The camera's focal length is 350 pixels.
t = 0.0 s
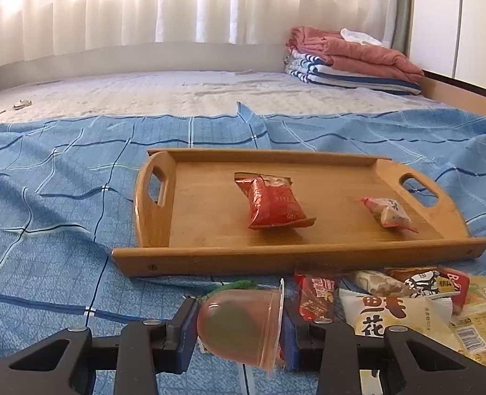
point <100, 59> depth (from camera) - 147 centimeters
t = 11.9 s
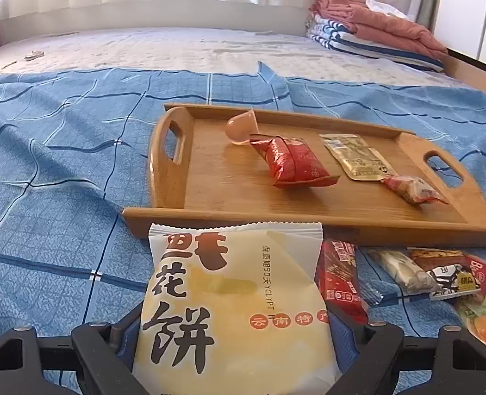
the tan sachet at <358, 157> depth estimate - 40 centimeters
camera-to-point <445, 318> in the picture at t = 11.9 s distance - 21 centimeters
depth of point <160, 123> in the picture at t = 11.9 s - 35 centimeters
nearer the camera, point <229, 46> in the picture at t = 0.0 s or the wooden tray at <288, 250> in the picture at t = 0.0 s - The wooden tray at <288, 250> in the picture at t = 0.0 s
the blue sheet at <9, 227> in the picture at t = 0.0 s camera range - 31 centimeters
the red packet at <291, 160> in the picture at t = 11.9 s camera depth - 31 centimeters
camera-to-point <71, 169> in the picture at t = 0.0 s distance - 42 centimeters
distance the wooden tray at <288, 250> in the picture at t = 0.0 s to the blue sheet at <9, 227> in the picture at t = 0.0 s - 29 centimeters
